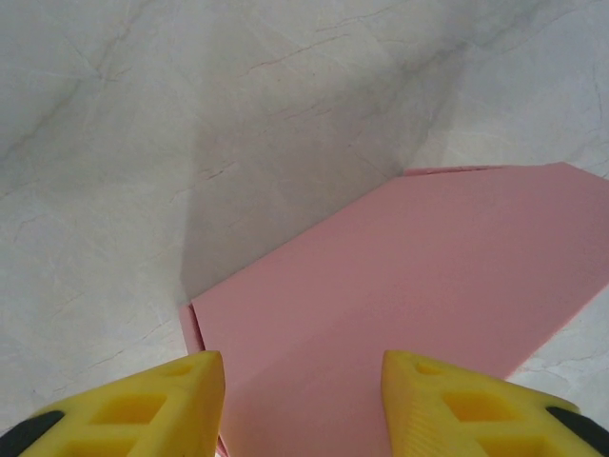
Where along the depth axis is pixel (232, 324), counting from the camera in centimetres? Just the number.

14.7

Roughly how far is pixel (232, 324) from pixel (112, 349) in the actual scene in centimetres? Just the number.

8.1

Which object, pixel (112, 349) or pixel (159, 441), has more distance to the camera?

pixel (112, 349)

I'm trying to tell which is farther from the camera, pixel (34, 21) or pixel (374, 336).

pixel (34, 21)

Depth check: which is nearer the camera, pixel (522, 145) or pixel (344, 195)?

pixel (344, 195)

